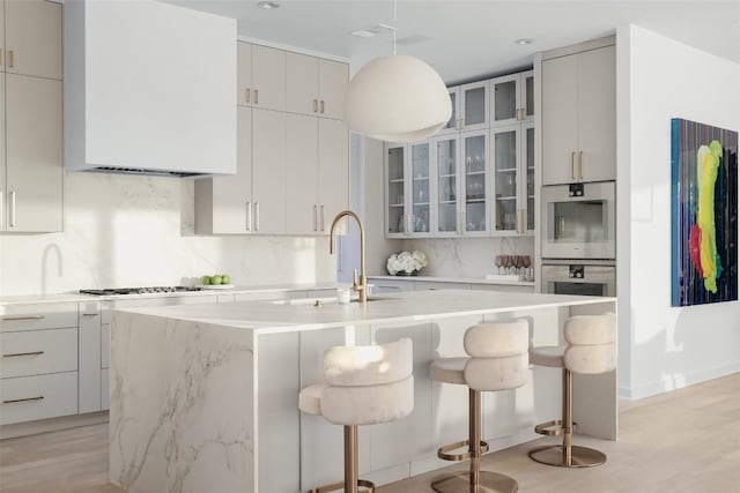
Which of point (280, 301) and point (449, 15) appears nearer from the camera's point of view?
point (280, 301)

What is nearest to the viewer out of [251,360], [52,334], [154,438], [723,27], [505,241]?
[251,360]

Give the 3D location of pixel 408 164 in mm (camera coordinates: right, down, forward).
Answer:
(396, -839, 7879)

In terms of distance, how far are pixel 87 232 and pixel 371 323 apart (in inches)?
116

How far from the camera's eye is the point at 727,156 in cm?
666

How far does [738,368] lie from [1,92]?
626 centimetres

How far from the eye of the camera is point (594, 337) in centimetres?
387

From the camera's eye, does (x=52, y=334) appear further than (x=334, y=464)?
Yes

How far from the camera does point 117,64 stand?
4.94 m

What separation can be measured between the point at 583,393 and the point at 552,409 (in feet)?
0.79

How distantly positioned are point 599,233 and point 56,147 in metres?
3.93

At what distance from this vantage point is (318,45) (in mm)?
6191

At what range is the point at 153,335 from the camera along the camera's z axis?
10.8ft

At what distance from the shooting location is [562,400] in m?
4.30

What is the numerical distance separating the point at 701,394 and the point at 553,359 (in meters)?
2.50

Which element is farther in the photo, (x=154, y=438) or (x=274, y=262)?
(x=274, y=262)

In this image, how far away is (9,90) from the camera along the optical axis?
190 inches

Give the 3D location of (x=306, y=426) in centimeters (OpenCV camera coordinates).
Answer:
(-26, 75, 322)

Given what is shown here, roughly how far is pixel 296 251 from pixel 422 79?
3262 millimetres

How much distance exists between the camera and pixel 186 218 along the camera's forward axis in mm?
5918

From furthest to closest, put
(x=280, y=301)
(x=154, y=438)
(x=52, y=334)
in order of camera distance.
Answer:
(x=52, y=334), (x=280, y=301), (x=154, y=438)

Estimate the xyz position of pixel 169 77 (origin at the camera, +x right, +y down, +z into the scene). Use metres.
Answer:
(-1.35, -1.13, 5.17)

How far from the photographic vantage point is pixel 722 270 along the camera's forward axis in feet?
21.6
